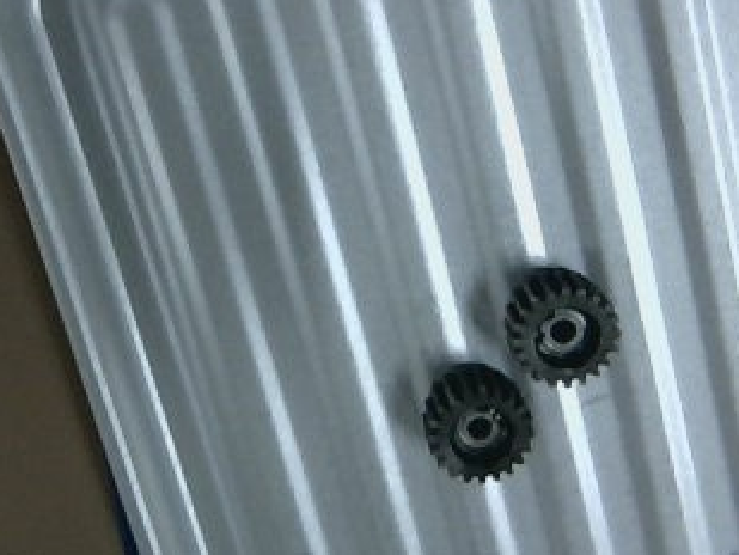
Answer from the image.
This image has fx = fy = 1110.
Query: For this image, determine the depth of the spot at [723, 278]. Answer in centimetres.
Result: 22.9
Query: For this image, determine the depth of the spot at [386, 137]. Answer in centimetres.
Result: 21.9
Query: For this image, determine the depth of the spot at [587, 386]. Answer in centimetres.
Result: 23.6
